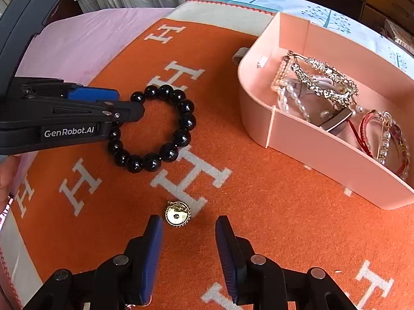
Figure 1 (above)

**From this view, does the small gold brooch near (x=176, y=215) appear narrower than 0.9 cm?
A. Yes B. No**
B.

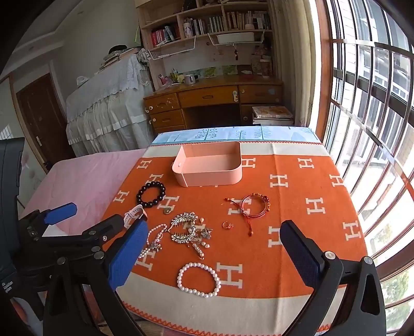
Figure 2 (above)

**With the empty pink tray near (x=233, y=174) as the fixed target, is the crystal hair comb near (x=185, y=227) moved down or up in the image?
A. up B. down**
A.

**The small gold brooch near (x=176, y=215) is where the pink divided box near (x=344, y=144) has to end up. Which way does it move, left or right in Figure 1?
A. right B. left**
B.

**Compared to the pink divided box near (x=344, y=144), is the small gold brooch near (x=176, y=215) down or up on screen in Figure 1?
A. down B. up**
A.

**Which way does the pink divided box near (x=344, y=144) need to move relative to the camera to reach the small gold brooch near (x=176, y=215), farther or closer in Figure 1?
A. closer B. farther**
B.

